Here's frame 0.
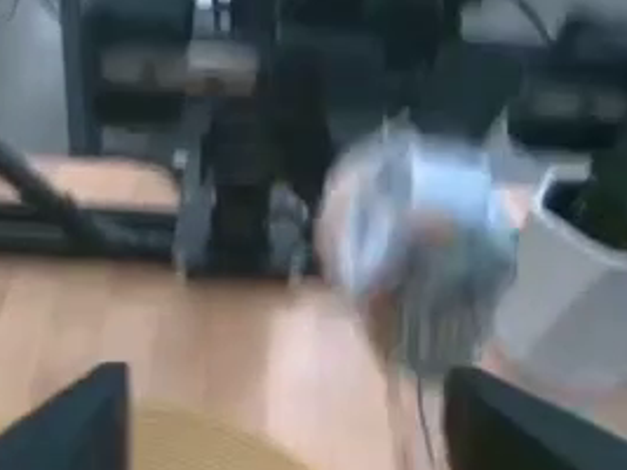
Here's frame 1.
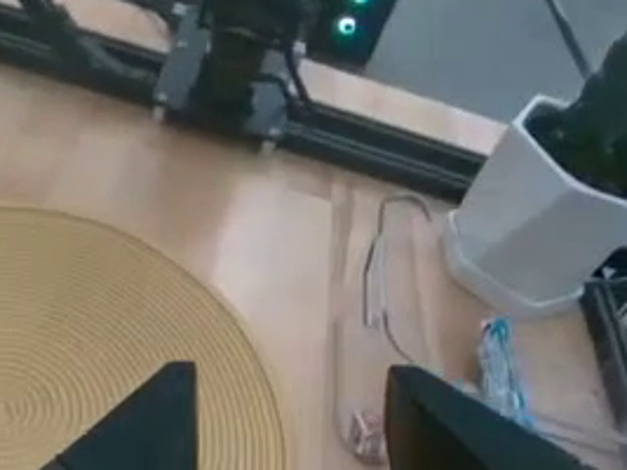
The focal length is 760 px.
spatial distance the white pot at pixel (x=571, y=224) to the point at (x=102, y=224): 35.6 centimeters
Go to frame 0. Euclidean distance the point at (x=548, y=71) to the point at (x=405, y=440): 38.3 centimeters
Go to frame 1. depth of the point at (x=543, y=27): 378.7 centimeters
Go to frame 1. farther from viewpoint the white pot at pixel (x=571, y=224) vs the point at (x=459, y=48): the point at (x=459, y=48)
